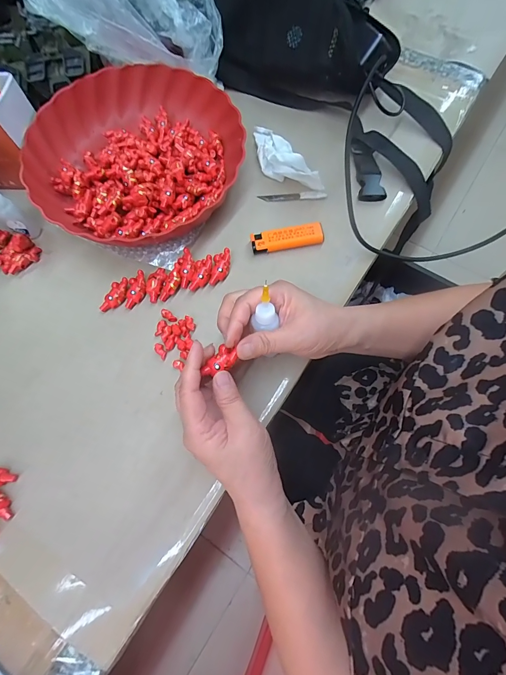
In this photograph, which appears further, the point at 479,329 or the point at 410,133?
the point at 410,133

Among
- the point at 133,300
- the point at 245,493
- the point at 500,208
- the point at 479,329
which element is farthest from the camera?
the point at 500,208

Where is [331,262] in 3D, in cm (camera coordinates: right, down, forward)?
(8.9, -8.5, 37.2)

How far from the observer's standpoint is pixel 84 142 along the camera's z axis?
1.387ft

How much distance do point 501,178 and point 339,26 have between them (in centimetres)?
155.9

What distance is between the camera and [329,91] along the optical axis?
43.2cm

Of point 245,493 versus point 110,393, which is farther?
point 110,393

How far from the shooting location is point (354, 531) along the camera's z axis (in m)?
0.226

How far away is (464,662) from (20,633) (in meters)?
0.323

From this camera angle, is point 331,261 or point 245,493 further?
point 331,261

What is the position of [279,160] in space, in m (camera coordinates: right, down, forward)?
(0.031, -0.209, 0.387)

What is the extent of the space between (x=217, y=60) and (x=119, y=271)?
0.969ft

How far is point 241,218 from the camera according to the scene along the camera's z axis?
1.282ft

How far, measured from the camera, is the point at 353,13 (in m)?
0.386

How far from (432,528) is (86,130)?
540mm

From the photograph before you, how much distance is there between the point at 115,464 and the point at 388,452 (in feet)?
0.789

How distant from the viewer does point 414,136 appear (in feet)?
1.375

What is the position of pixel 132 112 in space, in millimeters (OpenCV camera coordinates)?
(-159, -296, 430)

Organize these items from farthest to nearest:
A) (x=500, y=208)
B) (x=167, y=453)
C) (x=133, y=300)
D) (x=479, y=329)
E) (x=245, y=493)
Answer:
(x=500, y=208) > (x=133, y=300) > (x=167, y=453) > (x=245, y=493) > (x=479, y=329)

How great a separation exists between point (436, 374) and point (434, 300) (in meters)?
0.127

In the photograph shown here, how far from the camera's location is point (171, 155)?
0.399 metres

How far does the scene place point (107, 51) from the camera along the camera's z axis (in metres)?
0.382

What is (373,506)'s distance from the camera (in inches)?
8.73
